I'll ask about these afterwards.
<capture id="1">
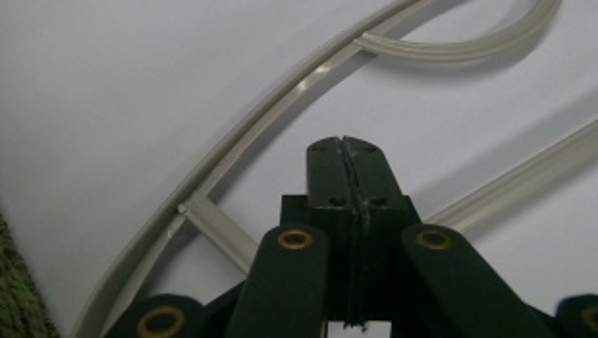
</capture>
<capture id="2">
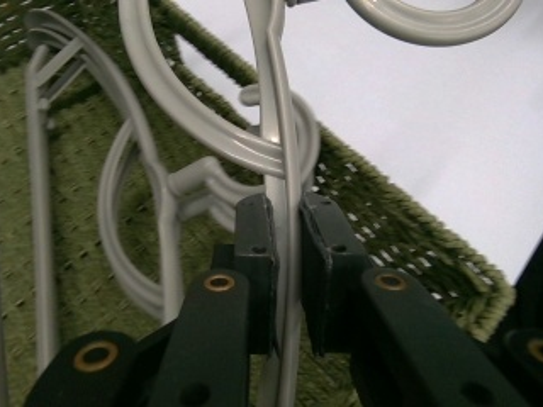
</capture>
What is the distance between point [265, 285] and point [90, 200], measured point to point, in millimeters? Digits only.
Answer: 229
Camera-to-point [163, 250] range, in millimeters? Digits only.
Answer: 201
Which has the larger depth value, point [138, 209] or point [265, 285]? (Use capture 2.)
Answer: point [138, 209]
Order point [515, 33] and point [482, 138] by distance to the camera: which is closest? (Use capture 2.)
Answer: point [482, 138]
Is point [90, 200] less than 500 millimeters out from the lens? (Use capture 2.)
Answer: Yes.
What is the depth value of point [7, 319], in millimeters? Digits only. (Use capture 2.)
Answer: 224
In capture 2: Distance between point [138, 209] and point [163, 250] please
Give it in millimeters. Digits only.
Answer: 82
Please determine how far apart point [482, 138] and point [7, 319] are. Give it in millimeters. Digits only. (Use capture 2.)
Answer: 427
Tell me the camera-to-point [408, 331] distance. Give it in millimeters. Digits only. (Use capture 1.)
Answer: 73
